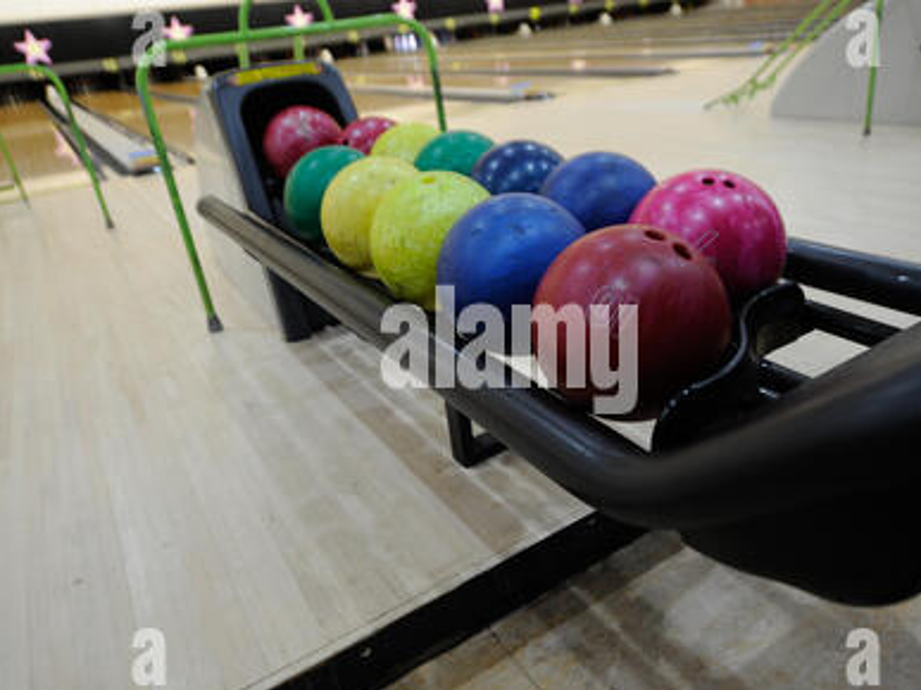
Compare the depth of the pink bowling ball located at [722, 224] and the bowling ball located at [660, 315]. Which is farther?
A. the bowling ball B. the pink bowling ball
B
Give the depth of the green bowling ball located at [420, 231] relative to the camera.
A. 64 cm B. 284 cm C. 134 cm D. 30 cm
C
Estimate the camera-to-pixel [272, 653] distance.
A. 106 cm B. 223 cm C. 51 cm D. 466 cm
A
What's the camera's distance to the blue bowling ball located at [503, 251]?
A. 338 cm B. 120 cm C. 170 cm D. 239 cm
B
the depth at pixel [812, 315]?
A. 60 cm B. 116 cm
B
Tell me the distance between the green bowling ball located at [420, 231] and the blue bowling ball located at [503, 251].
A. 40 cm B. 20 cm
B
